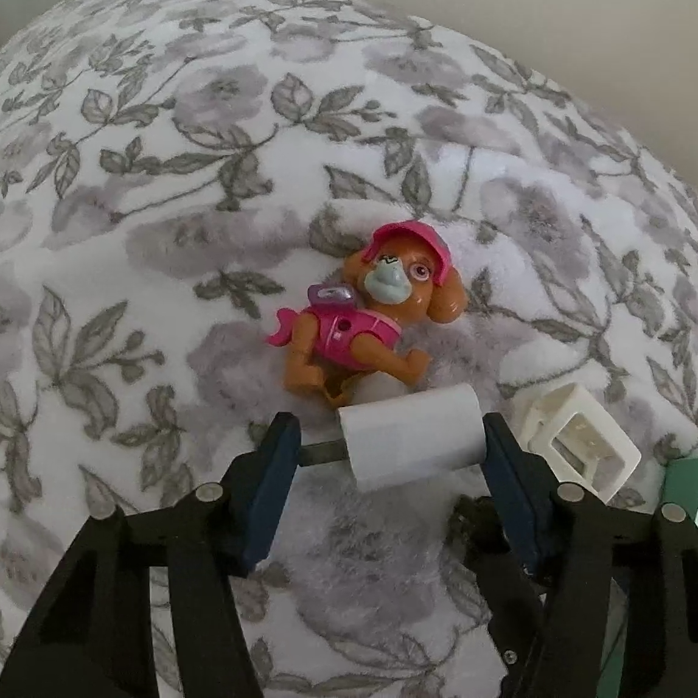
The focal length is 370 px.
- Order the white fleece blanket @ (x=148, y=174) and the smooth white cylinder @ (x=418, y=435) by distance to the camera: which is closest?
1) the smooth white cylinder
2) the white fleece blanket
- 1
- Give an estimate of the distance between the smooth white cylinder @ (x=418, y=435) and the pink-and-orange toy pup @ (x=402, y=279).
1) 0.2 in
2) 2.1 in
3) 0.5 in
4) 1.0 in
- 2
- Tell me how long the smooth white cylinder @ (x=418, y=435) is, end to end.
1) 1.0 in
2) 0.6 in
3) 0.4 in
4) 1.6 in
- 4
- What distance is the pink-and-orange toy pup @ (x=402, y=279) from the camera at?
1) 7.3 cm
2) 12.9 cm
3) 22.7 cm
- 2
